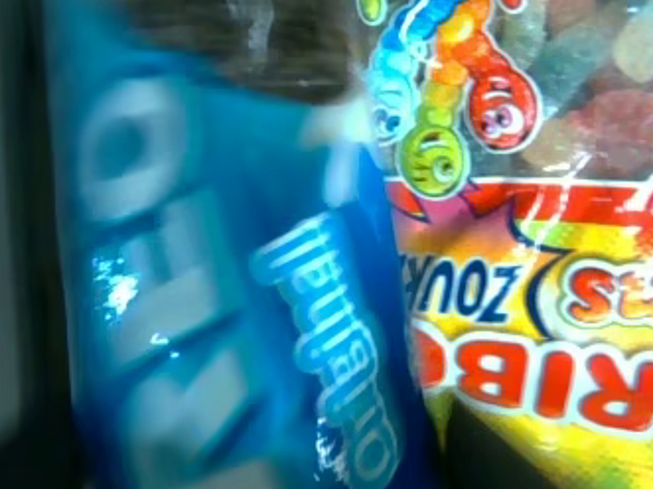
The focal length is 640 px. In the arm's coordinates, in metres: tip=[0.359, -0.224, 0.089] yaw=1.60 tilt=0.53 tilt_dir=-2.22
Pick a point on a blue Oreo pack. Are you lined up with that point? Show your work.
Blue Oreo pack: pixel (255, 426)
Going straight down, the gripper lands at: (246, 419)
Offset right in the picture ≈ 0.010 m
Offset up in the picture ≈ 0.011 m
Picture right, in the arm's axes = (cos(yaw), sin(yaw)) = (cos(1.60), sin(1.60)) = (-0.029, 1.000)
Picture up, in the arm's axes = (-sin(yaw), cos(yaw)) = (-1.000, -0.029)
Move = offset right · picture right + offset up · picture up = 0.010 · (-0.029, 1.000) + 0.011 · (-1.000, -0.029) = (-0.011, 0.010) m
Goal = tip + move = (0.359, -0.224) + (-0.011, 0.010) = (0.348, -0.214) m
Length of the move = √((-0.011)² + 0.010²) = 0.015 m
Lined up (within 0.02 m)? 0.015 < 0.02, so yes
